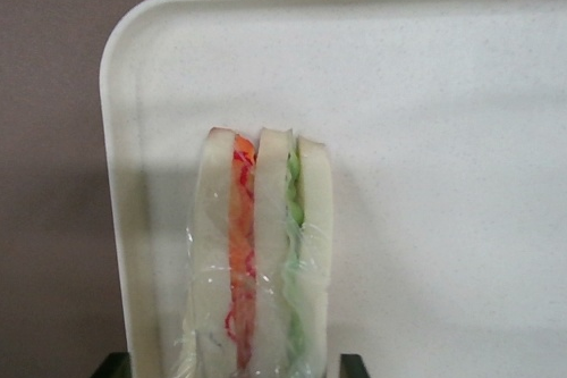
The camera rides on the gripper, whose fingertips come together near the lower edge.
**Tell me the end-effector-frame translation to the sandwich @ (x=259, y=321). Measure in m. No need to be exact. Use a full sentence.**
For the jaws to reach the sandwich @ (x=259, y=321), they need to travel 0.01 m right, 0.02 m up and 0.01 m back.

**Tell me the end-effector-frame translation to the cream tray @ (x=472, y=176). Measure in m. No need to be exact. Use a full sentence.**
For the jaws to reach the cream tray @ (x=472, y=176), they need to travel 0.09 m right, 0.07 m up and 0.02 m forward.

